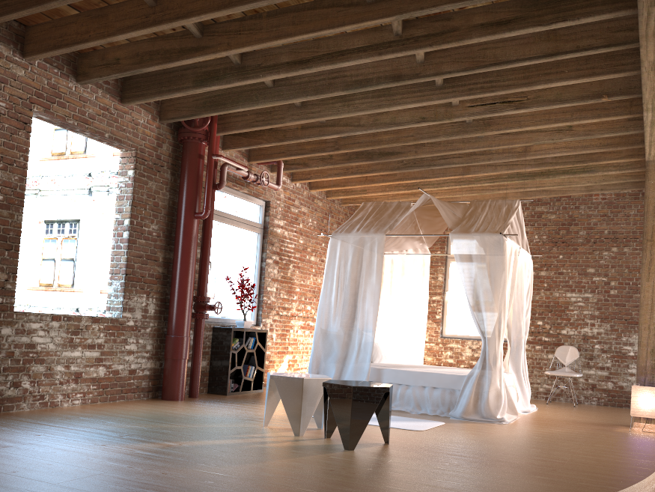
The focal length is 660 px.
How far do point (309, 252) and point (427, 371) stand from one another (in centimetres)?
354

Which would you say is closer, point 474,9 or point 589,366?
point 474,9

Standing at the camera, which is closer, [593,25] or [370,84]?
[593,25]

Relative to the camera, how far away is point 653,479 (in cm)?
472

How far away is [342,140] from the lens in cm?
850

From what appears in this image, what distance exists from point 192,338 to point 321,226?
368 cm

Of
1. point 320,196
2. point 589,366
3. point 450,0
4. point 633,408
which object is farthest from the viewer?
point 320,196

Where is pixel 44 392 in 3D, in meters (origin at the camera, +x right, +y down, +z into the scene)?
(-2.61, 1.36, 6.13)

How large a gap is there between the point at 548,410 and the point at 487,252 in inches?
111

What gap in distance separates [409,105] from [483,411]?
338 cm

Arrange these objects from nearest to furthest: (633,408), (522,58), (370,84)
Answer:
1. (522,58)
2. (370,84)
3. (633,408)

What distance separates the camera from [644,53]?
4984mm

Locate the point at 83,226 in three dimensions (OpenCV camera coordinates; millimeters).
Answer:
(-8037, -618, 22207)

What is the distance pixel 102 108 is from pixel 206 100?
1.07m

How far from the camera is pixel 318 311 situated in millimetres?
8239

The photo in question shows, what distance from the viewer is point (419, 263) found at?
974 centimetres

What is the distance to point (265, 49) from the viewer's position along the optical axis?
6306mm

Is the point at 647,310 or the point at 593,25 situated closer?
the point at 593,25

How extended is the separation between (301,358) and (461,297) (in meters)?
2.96

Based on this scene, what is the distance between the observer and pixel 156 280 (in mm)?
7492

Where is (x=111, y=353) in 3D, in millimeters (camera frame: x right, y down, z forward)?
(-2230, 1114, 6878)

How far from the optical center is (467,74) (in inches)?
260

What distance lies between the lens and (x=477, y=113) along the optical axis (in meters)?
7.12
